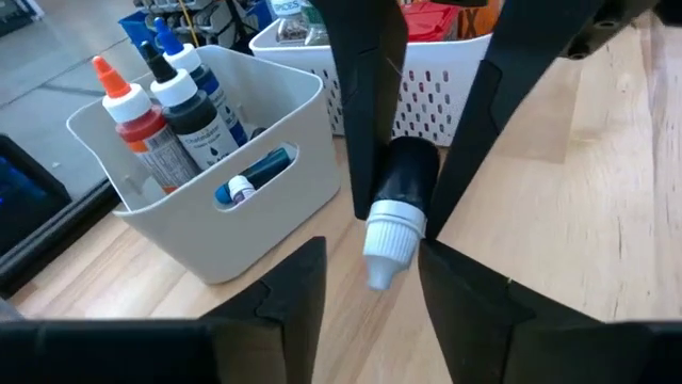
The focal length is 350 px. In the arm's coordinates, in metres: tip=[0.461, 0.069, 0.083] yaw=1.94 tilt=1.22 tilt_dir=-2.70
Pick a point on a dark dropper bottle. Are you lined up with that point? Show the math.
Dark dropper bottle: at (396, 211)
Spot straight below the gripper: (375, 255)
Error right in the image ≈ 0.009 m
Error up in the image ≈ 0.001 m
Image right, in the arm's axes = (cos(yaw), sin(yaw)) = (cos(1.94), sin(1.94)) = (-0.361, 0.933)
Image up, in the arm's axes = (-sin(yaw), cos(yaw)) = (-0.933, -0.361)
Move = error right × image right + error up × image up = 0.009 × (-0.361, 0.933) + 0.001 × (-0.933, -0.361) = (-0.004, 0.008) m
Goal = tip + move = (0.461, 0.069) + (-0.004, 0.008) = (0.457, 0.077) m
Distance to move = √((-0.004)² + 0.008²) = 0.009 m
Lined up (within 0.02 m)? 0.009 < 0.02, so yes
